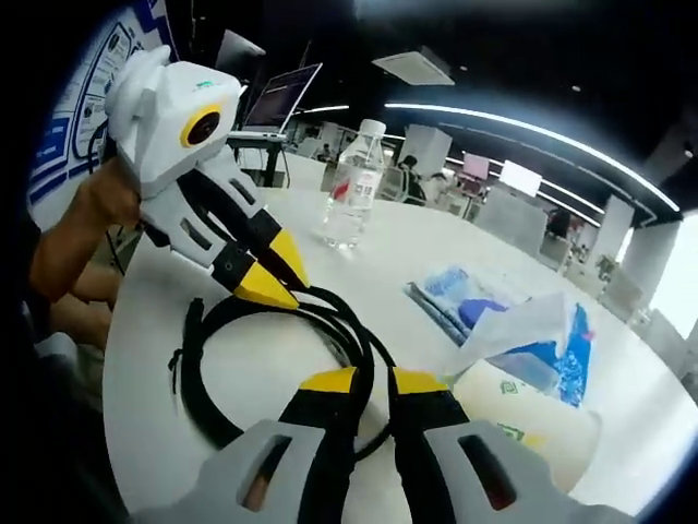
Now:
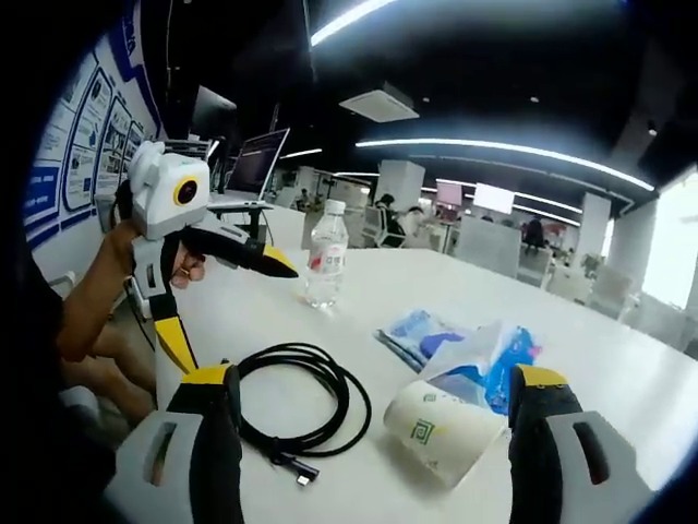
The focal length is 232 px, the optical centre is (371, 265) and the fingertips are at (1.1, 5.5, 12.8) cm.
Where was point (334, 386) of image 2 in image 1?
[351, 355]
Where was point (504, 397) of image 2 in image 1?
[576, 388]
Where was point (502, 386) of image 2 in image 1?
[571, 374]
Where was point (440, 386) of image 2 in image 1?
[502, 367]
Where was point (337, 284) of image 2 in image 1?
[362, 222]
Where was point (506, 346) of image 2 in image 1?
[571, 325]
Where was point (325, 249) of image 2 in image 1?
[355, 175]
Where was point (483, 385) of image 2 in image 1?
[559, 371]
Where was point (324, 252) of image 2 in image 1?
[353, 179]
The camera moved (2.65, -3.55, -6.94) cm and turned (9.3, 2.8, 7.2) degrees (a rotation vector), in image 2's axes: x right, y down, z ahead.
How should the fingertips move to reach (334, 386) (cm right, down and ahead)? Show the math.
In image 1: (351, 355)
Lens distortion: too large to triangulate
Depth by eye ≈ 20.6 cm
Right of the camera ≈ -3.7 cm
Down from the camera ≈ 12.1 cm
From the fingertips = (right, down, depth) − fingertips = (-3.7, 12.1, 20.6) − (1.1, 5.5, 12.8) = (-4.8, 6.6, 7.8) cm
Between the fingers? no
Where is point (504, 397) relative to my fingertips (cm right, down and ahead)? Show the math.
In image 1: (576, 388)
Lens distortion: too large to triangulate
Depth by eye ≈ 17.3 cm
Right of the camera ≈ 13.1 cm
Down from the camera ≈ 13.0 cm
From the fingertips = (right, down, depth) − fingertips = (13.1, 13.0, 17.3) − (1.1, 5.5, 12.8) = (12.0, 7.5, 4.5) cm
Between the fingers? no
